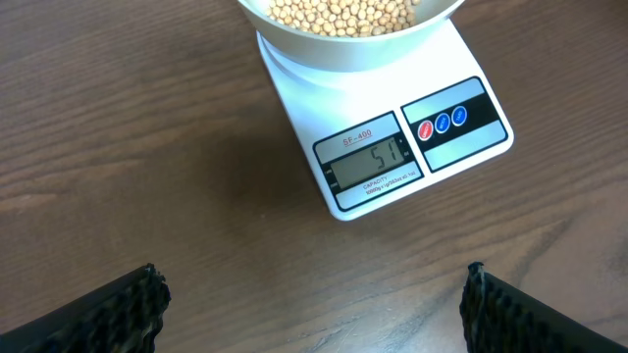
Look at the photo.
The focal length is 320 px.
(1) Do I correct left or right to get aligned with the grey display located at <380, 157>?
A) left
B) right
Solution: B
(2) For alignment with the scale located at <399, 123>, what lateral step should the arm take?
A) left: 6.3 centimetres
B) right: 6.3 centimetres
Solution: B
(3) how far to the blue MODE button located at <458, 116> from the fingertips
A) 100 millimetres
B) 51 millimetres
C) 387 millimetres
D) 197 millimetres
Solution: D
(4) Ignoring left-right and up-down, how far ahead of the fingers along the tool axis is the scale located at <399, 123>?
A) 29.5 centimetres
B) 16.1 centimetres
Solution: B
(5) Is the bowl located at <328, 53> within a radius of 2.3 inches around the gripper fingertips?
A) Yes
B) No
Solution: B
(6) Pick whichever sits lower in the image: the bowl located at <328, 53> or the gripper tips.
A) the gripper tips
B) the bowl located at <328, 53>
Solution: A
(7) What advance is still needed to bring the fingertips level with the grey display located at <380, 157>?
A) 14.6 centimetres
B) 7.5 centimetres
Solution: A
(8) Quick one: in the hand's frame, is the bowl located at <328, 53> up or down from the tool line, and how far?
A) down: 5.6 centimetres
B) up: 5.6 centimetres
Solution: B
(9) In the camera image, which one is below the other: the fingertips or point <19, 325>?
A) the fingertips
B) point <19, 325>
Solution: B
